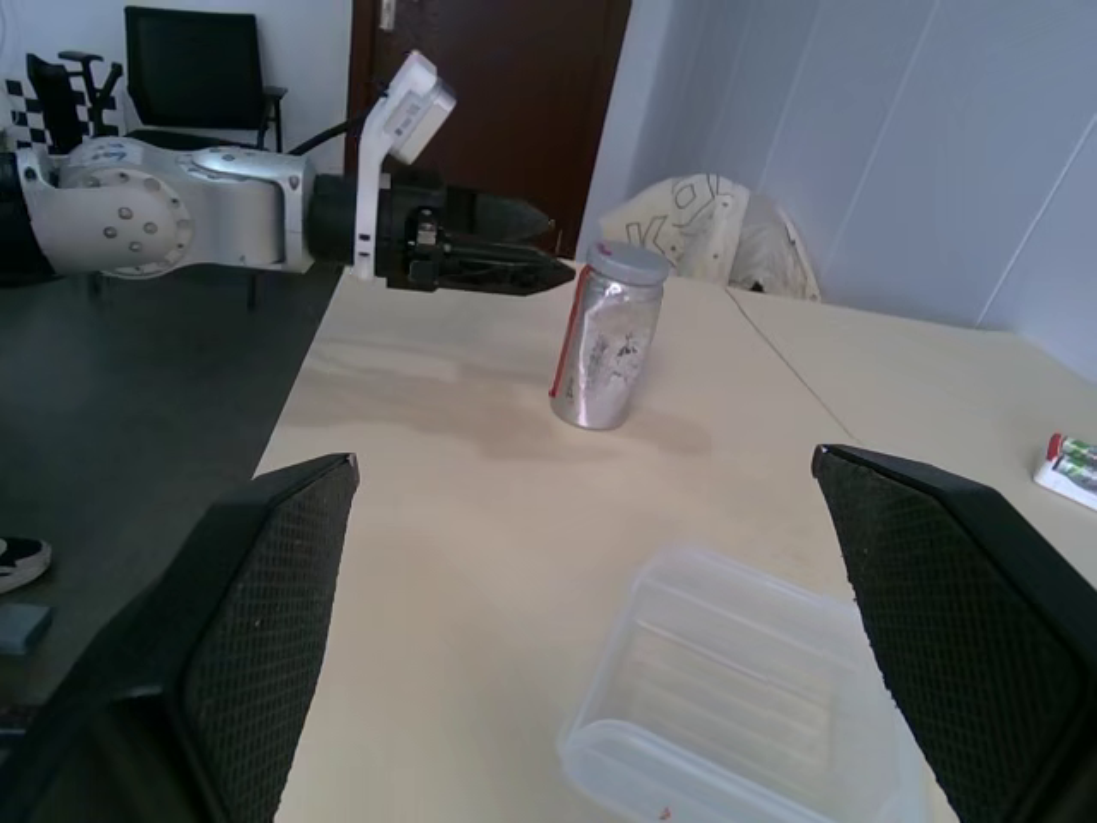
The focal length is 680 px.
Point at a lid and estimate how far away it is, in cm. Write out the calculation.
Position in the image: (626, 264)
Edge pixels: (587, 252), (668, 276)
Size in the image = √((668 - 587)² + (276 - 252)²) = 84 px
True size ≈ 5.0 cm
Depth = focal length × true size / size in the image = 680 × 5.0 / 84 = 40.5 cm
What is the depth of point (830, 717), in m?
0.275
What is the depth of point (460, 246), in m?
0.352
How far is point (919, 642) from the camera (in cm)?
7.6
